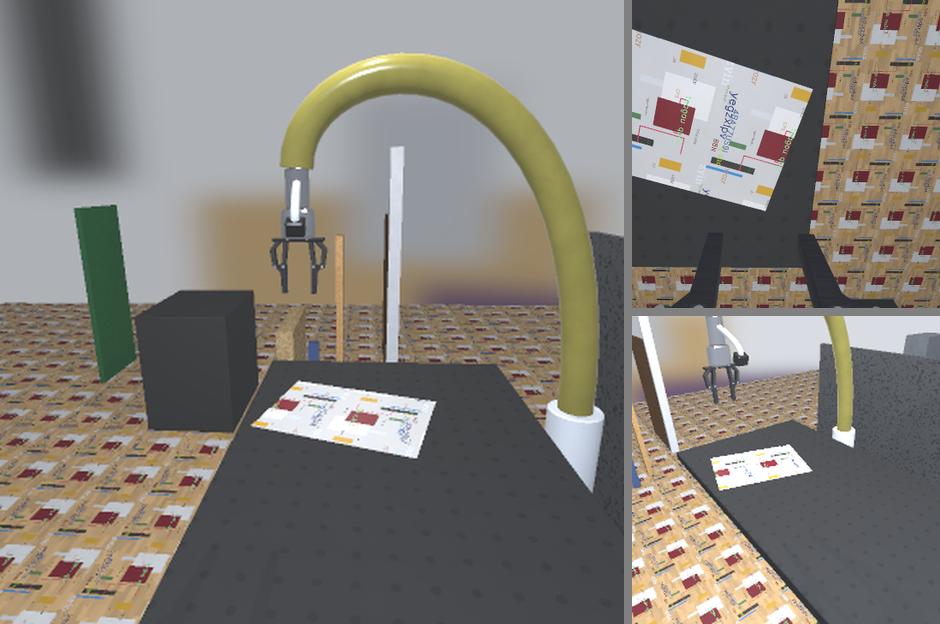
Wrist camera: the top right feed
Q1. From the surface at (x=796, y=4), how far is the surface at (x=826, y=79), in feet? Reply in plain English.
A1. I get 0.3ft.

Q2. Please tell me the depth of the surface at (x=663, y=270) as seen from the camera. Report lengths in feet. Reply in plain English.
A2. I'd say 5.0ft.

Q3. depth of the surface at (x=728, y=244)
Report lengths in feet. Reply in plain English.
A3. I'd say 1.3ft.

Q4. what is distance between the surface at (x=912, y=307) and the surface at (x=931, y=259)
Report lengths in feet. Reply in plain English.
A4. The distance is about 1.5ft.

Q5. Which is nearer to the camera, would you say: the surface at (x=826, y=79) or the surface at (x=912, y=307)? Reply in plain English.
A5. The closer one is the surface at (x=826, y=79).

